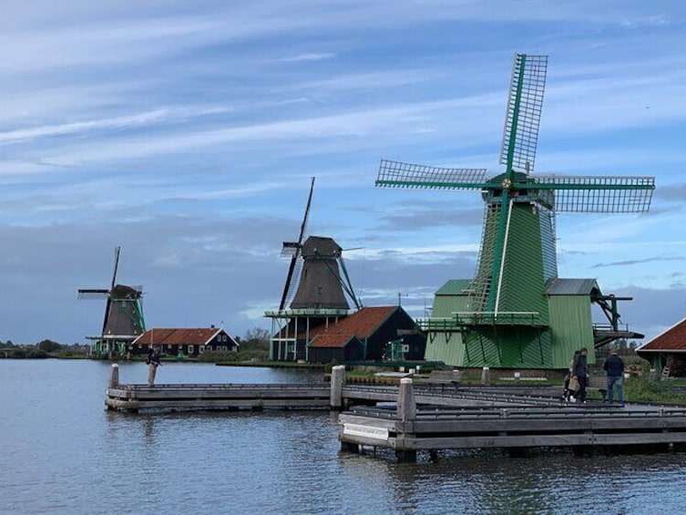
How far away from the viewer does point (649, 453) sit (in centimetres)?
2884

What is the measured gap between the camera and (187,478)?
24201 millimetres

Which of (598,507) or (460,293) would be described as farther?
(460,293)

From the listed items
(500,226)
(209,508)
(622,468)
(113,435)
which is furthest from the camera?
(500,226)

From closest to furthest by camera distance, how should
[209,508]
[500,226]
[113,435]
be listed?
1. [209,508]
2. [113,435]
3. [500,226]

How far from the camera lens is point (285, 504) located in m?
21.1

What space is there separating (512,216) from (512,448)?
3121cm

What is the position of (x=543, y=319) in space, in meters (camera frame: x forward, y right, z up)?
(57.54, 11.28, -3.49)

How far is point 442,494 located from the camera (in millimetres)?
22079

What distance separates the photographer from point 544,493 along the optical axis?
22423 millimetres

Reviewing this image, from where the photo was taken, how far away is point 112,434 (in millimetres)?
33242

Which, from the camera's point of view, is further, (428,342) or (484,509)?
(428,342)

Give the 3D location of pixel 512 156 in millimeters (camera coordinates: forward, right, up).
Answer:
(59549, 9877, 5895)

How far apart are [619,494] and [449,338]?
125 ft

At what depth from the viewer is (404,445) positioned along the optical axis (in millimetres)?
25821

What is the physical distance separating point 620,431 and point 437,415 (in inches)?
214

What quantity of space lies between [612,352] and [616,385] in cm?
202

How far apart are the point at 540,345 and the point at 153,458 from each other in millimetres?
34562

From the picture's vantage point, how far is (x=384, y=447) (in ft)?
86.8

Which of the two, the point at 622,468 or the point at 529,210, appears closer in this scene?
the point at 622,468

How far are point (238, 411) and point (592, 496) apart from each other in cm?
2193

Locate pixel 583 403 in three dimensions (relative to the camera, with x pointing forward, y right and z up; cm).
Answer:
(3117, 733, -444)

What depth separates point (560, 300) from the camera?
57.7 meters
